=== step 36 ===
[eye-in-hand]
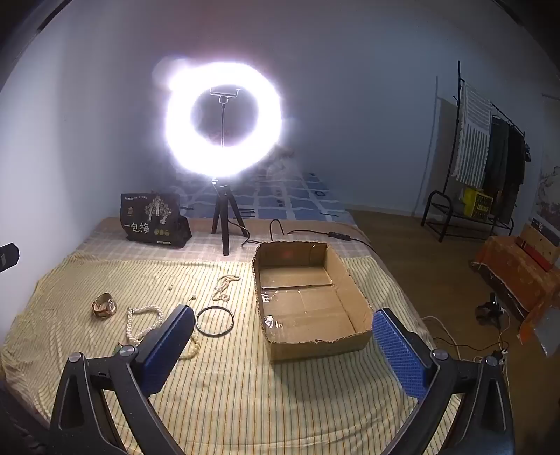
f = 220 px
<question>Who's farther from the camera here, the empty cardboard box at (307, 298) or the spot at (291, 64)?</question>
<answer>the spot at (291, 64)</answer>
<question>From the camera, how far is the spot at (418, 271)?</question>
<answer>112.0 centimeters</answer>
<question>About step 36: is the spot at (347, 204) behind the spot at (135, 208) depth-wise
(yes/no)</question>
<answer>yes</answer>
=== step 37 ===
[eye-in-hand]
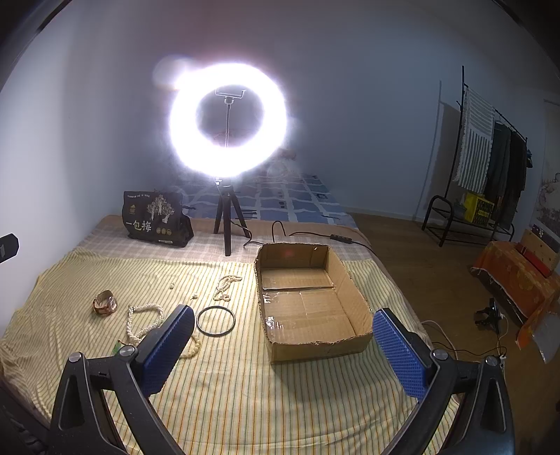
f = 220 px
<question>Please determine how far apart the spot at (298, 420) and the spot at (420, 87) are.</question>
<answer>239.7 centimeters</answer>
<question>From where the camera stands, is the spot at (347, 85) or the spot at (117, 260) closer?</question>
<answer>the spot at (117, 260)</answer>
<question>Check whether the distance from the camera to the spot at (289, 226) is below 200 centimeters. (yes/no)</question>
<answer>yes</answer>
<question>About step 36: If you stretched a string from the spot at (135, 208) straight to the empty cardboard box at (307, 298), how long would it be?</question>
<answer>54.3 centimeters</answer>
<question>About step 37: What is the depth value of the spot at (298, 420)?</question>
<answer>21.2 centimeters</answer>
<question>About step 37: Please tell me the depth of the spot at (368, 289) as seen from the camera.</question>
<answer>45.7 centimeters</answer>
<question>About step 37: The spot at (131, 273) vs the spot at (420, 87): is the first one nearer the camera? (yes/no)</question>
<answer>yes</answer>
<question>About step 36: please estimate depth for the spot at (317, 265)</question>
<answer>51.3 centimeters</answer>
